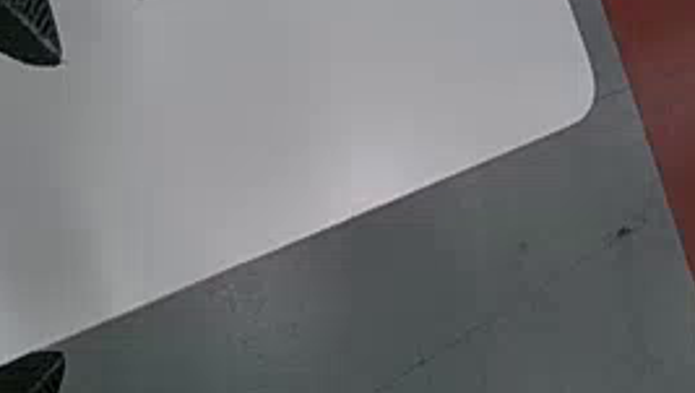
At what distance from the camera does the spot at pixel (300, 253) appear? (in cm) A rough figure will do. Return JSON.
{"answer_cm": 122}

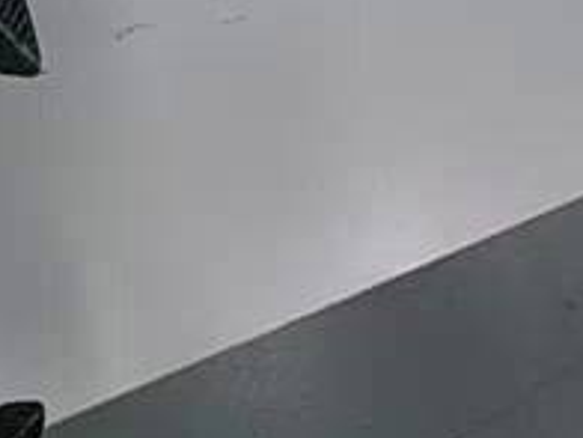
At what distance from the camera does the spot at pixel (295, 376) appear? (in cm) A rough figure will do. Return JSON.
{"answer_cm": 117}

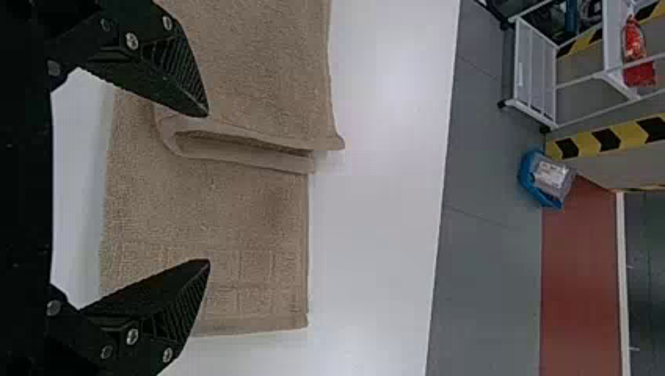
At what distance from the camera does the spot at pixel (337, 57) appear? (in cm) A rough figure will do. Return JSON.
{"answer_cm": 38}

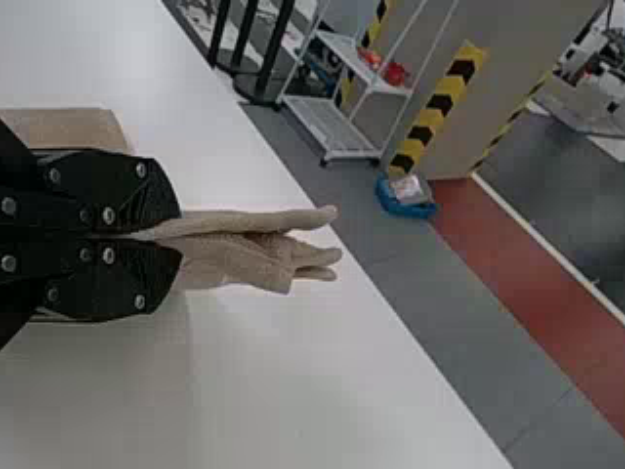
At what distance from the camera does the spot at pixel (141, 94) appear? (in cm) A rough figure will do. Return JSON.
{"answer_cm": 54}

